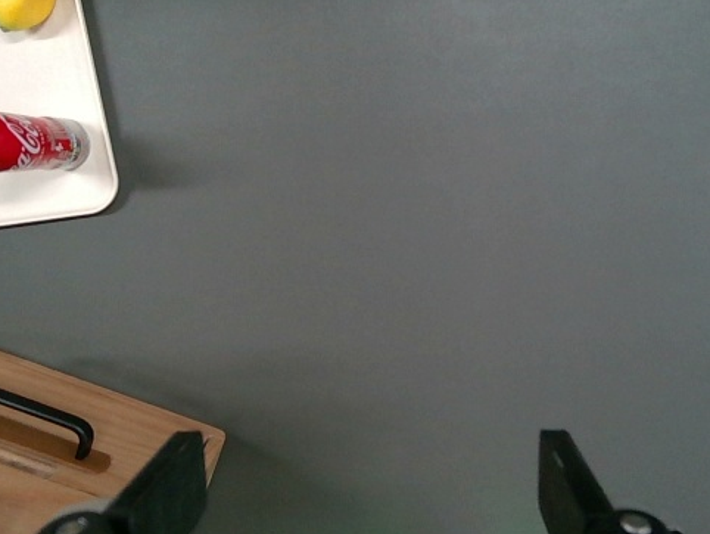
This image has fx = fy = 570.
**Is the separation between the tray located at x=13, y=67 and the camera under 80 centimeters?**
yes

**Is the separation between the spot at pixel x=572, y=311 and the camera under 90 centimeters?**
yes

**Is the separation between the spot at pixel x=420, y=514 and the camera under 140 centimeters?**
yes

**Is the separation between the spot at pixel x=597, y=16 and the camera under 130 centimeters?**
yes

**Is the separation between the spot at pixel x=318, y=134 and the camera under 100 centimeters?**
yes

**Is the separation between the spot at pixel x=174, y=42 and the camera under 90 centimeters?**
yes

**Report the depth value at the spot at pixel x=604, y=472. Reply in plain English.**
Close to 63.5 centimeters.

